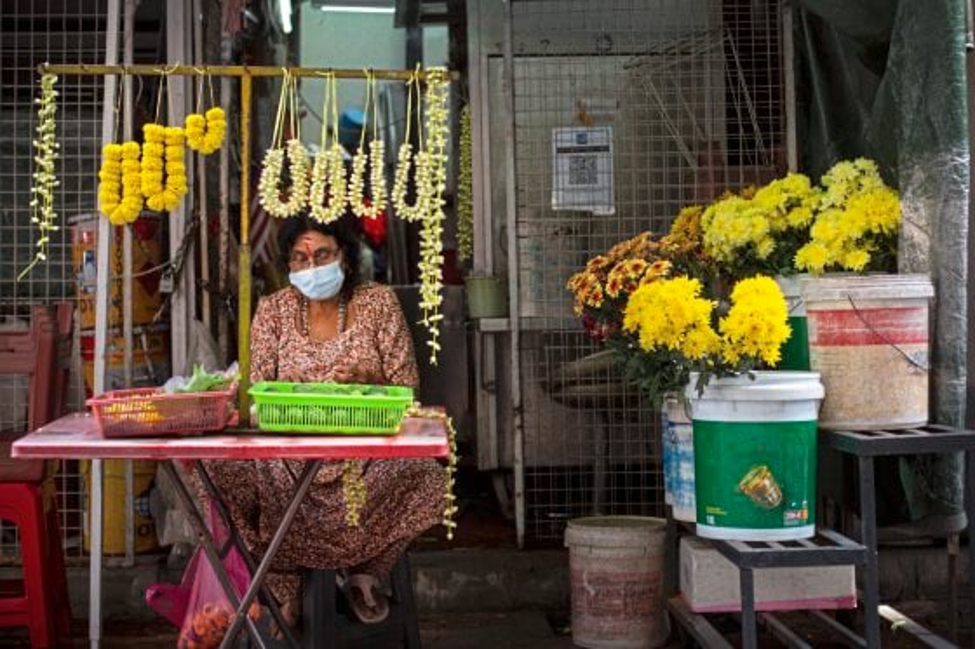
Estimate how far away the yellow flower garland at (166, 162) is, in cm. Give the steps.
Edge pixels: (163, 125), (163, 211)
Physical span: about 27.5 cm
Span in the image = 211 - 125 = 86 px
Focal length: about 1240 px
Distance = focal length * physical span / span in the image = 1240 * 27.5 / 86 = 396.5 cm
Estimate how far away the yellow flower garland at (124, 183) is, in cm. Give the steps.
Edge pixels: (119, 144), (123, 224)
Physical span: about 25.9 cm
Span in the image = sqrt((123 - 119)^2 + (224 - 144)^2) = 80 px
Distance = focal length * physical span / span in the image = 1240 * 25.9 / 80 = 401.4 cm
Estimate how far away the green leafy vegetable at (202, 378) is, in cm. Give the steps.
Edge pixels: (176, 384), (235, 379)
Physical span: about 18.2 cm
Span in the image = sqrt((235 - 176)^2 + (384 - 379)^2) = 59 px
Distance = focal length * physical span / span in the image = 1240 * 18.2 / 59 = 382.5 cm
